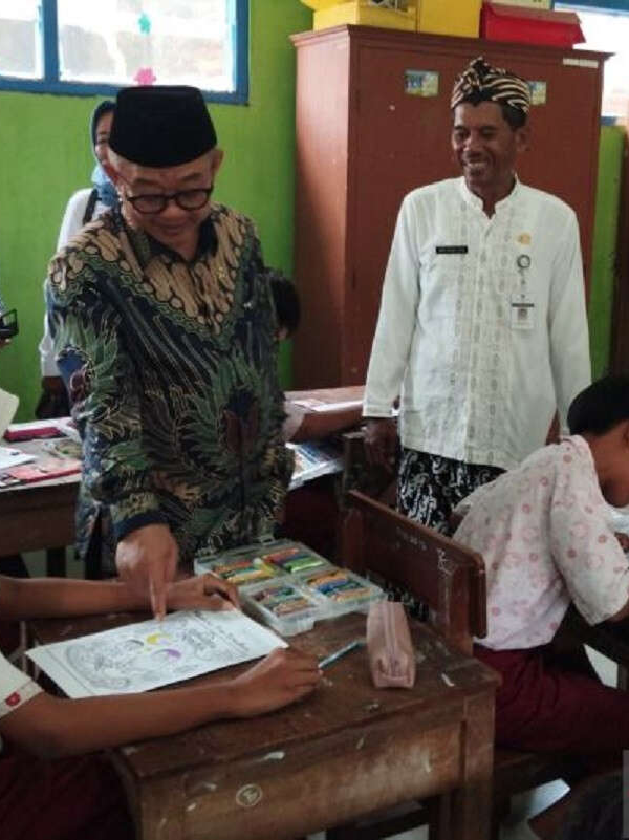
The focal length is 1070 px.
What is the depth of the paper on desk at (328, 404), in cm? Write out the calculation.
Edges: (286, 405), (362, 404)
True size ≈ 23.1 cm
Apparent size = √((362 - 286)² + (405 - 404)²) = 76 px
Depth = focal length · true size / apparent size = 1070 · 23.1 / 76 = 325.2 cm
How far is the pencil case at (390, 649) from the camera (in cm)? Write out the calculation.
Edges: (382, 598), (397, 688)
True size ≈ 12.8 cm
Apparent size = √((397 - 382)² + (688 - 598)²) = 91 px
Depth = focal length · true size / apparent size = 1070 · 12.8 / 91 = 150.5 cm
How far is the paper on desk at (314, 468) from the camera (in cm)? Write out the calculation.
Edges: (293, 466), (343, 466)
True size ≈ 14.2 cm
Apparent size = 343 - 293 = 50 px
Depth = focal length · true size / apparent size = 1070 · 14.2 / 50 = 303.9 cm
